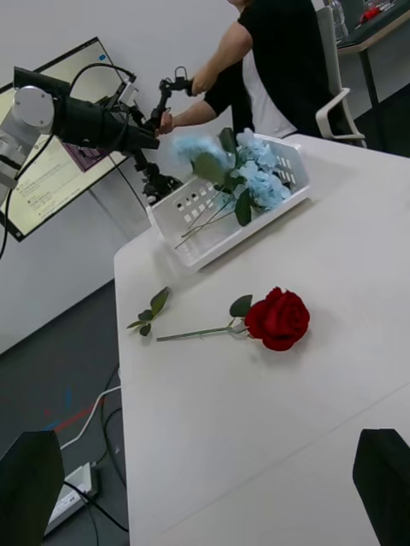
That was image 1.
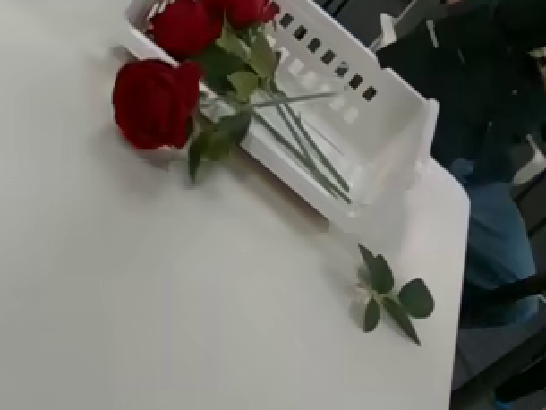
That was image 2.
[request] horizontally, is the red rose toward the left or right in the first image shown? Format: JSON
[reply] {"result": "right"}
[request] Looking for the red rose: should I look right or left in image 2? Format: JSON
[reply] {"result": "left"}
